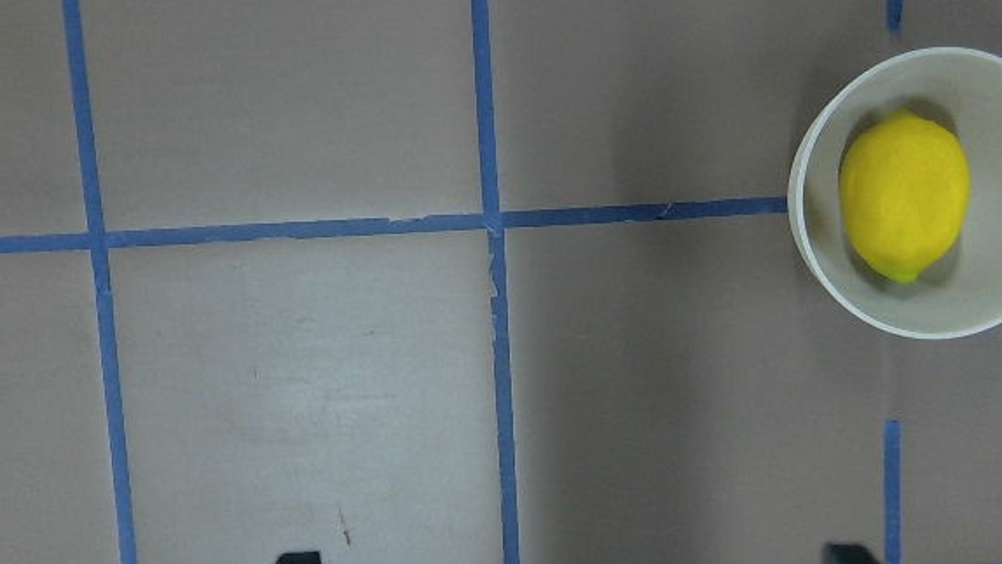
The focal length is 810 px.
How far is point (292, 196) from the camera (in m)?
0.486
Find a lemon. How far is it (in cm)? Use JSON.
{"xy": [905, 170], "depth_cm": 42.8}
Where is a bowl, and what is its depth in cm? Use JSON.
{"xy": [1001, 114], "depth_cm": 43.8}
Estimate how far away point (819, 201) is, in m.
0.486
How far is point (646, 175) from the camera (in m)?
0.485
